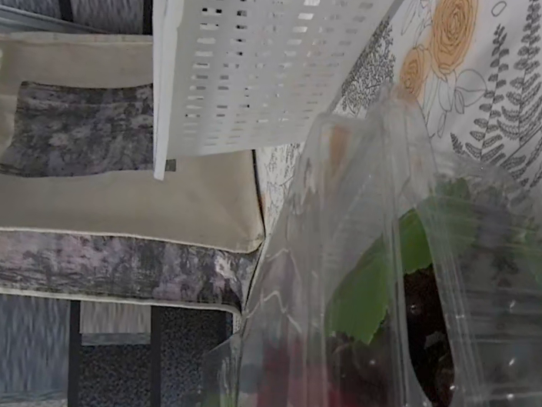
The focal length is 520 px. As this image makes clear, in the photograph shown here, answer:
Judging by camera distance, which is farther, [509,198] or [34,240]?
[34,240]

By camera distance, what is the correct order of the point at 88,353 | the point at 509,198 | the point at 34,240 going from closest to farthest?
the point at 509,198
the point at 34,240
the point at 88,353

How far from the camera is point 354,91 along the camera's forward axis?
0.347 m

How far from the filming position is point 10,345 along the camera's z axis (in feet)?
2.595

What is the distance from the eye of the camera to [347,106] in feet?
1.178

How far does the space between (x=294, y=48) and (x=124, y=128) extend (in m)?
0.454

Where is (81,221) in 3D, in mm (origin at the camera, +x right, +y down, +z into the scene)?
(-173, 23, 612)

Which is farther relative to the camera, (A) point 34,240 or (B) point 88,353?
(B) point 88,353

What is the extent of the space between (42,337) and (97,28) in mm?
411

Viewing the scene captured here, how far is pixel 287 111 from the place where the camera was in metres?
0.368

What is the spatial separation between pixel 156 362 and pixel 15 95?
34.2 cm

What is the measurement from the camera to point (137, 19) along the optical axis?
888 mm

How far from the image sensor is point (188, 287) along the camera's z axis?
692 mm

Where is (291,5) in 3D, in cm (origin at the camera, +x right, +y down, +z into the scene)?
(1.3, -8.2, 26.6)

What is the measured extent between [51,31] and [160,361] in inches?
17.64

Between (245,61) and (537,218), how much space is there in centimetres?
18.3

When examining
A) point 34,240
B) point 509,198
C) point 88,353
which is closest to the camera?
point 509,198

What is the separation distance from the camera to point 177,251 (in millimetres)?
682

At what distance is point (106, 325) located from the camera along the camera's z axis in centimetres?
81.9

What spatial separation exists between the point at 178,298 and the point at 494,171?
1.806 feet

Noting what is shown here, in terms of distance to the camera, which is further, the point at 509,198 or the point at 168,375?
the point at 168,375

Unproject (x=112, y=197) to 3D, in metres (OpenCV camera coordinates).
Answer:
(-0.151, 0.001, 0.638)

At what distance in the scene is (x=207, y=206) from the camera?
63.0 centimetres
